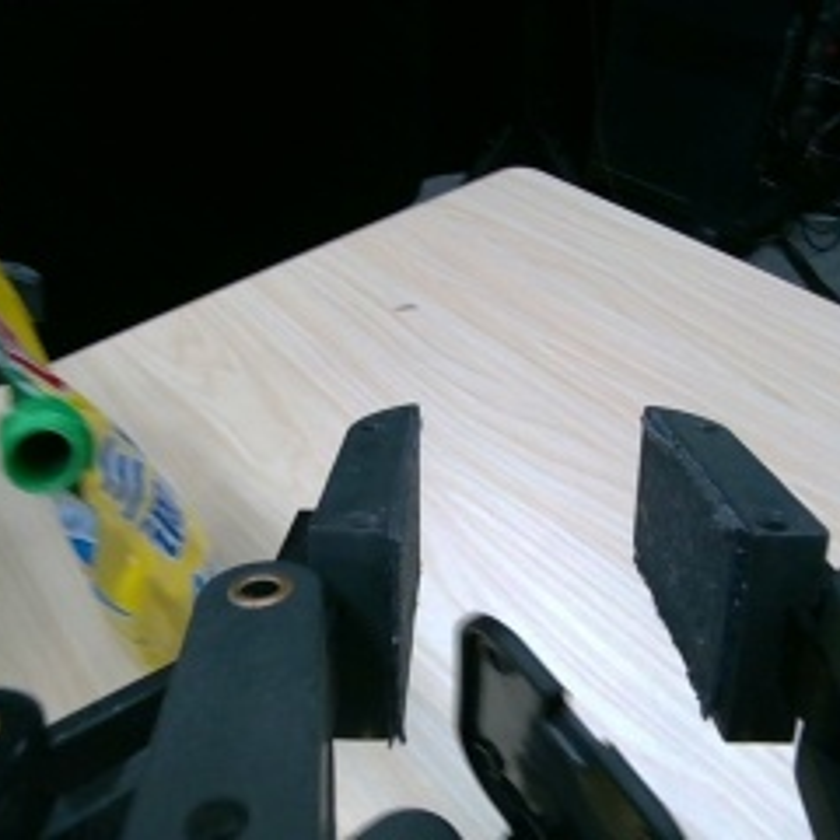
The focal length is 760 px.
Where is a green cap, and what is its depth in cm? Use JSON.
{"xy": [47, 439], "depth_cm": 17.7}
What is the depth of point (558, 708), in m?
0.149
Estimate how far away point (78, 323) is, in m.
1.261
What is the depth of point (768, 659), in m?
0.077
